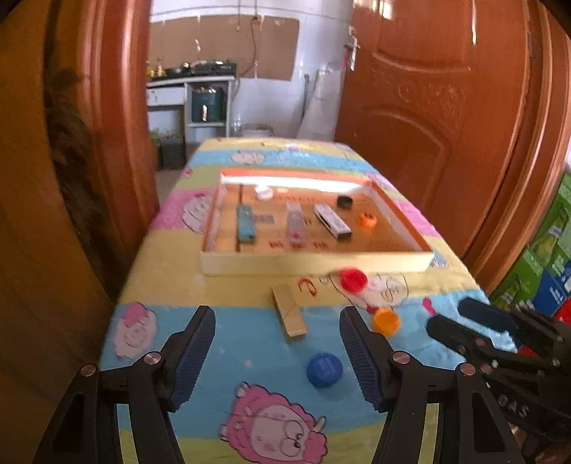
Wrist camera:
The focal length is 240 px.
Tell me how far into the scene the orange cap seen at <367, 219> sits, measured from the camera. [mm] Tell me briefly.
362 millimetres from the camera.

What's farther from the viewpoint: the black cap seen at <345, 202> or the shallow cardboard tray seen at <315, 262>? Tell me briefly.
That's the black cap.

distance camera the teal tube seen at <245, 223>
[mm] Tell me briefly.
311 millimetres.

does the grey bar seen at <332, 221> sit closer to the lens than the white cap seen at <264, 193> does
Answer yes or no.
Yes

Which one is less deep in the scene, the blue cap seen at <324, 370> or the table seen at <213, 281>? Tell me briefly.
The blue cap, by the look of it.

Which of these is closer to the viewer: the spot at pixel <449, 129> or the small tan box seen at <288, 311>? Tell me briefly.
The small tan box seen at <288, 311>, it seems.

